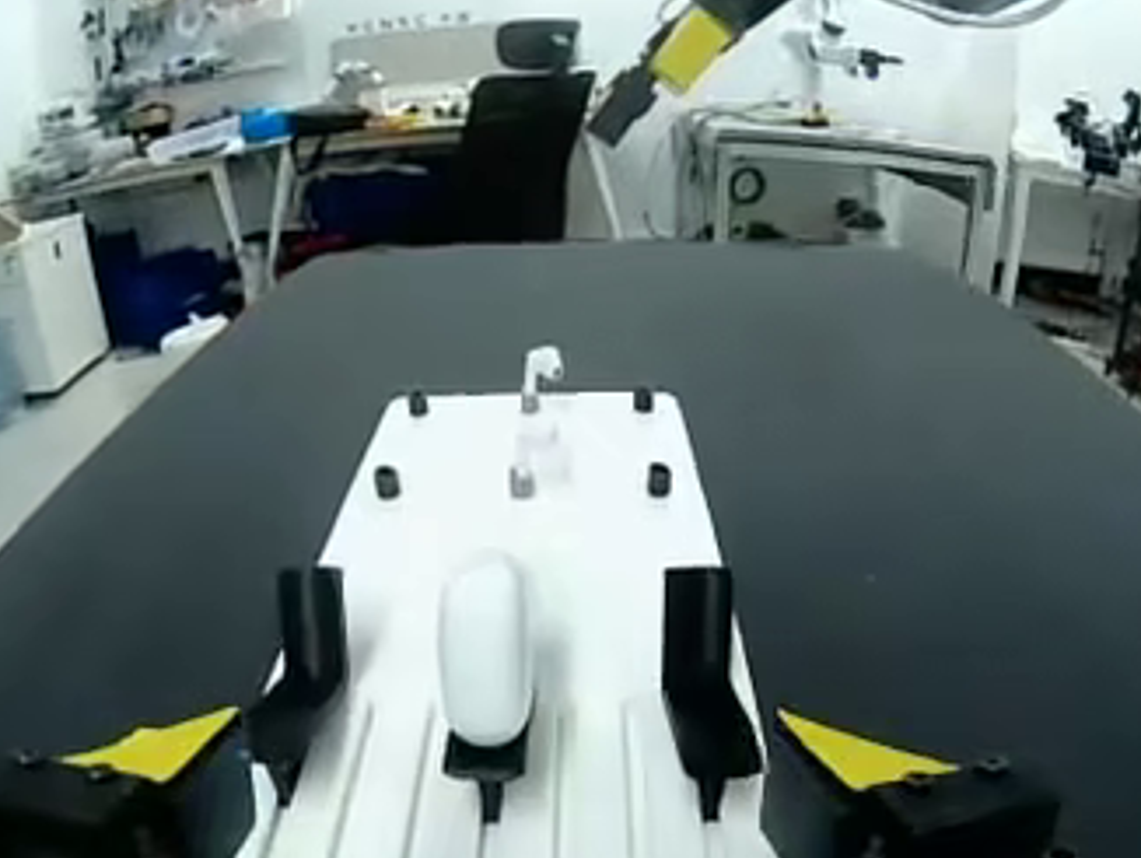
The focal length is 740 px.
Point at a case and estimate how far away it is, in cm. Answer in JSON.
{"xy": [488, 639], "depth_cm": 18.1}
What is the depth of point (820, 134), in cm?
202.0
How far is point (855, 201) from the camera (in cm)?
285.5
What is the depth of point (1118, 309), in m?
2.71
